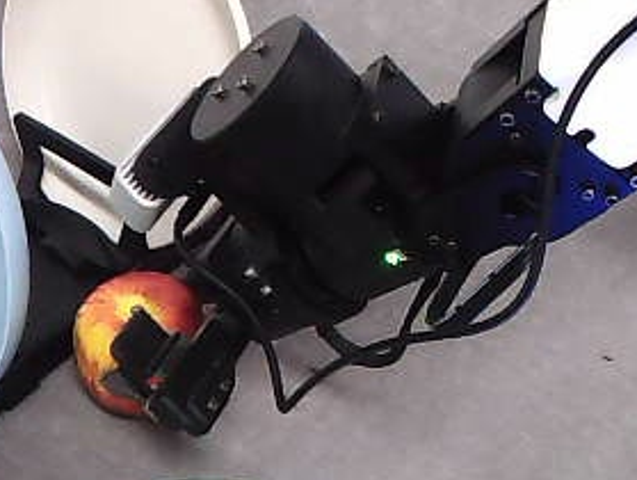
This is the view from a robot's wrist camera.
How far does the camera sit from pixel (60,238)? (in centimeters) about 65.4 cm
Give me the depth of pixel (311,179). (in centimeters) about 40.3 cm
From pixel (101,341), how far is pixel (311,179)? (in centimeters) about 18.8 cm
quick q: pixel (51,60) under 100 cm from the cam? yep
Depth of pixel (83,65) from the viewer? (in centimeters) about 66.7 cm
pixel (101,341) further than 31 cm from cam yep
